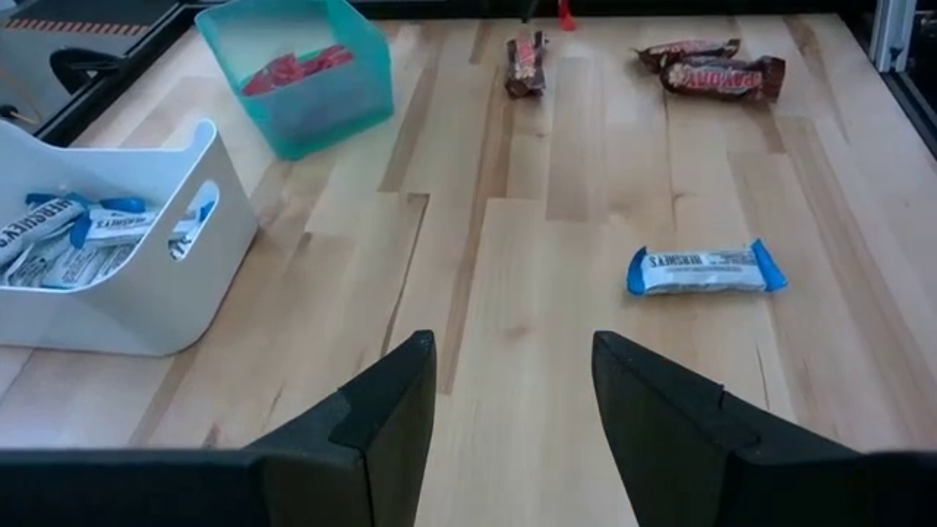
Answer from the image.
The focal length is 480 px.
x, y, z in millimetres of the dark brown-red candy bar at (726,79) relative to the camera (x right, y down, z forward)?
(210, -155, 388)
